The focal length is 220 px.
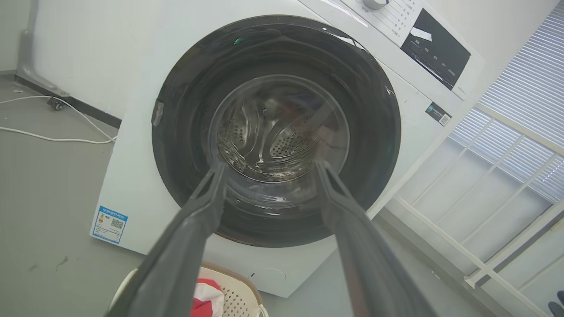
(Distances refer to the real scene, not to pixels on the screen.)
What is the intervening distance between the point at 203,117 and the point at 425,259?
1889 mm

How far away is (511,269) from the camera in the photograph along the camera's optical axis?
1.39m

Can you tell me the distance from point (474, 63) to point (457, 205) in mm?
1602

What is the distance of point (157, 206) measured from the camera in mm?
513

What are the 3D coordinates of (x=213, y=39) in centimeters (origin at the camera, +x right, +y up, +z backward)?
(-11.0, 18.4, -35.4)

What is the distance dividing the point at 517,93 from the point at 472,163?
55.5 centimetres

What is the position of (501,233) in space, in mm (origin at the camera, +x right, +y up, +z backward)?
(1587, -598, -1448)

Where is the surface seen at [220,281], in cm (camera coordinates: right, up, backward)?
(-15.1, -33.2, -53.8)

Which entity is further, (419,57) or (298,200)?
(298,200)

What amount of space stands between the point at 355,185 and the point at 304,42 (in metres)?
0.32

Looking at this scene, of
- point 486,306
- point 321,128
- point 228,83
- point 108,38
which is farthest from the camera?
point 486,306

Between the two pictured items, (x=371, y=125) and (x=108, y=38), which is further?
(x=108, y=38)

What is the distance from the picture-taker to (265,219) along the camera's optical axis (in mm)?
517

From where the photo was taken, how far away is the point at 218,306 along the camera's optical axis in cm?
52.0

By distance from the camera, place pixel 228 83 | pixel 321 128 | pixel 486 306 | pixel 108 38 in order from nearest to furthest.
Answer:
pixel 228 83 < pixel 321 128 < pixel 108 38 < pixel 486 306

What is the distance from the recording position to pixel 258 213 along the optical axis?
0.52 m

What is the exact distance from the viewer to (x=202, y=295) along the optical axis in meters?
0.51

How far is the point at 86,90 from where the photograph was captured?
950 millimetres

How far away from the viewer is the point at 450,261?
161.8 centimetres

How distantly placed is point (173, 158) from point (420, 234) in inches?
80.31

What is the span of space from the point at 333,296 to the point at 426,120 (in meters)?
0.77

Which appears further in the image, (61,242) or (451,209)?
(451,209)

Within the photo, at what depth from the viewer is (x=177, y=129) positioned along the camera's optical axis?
0.42 meters
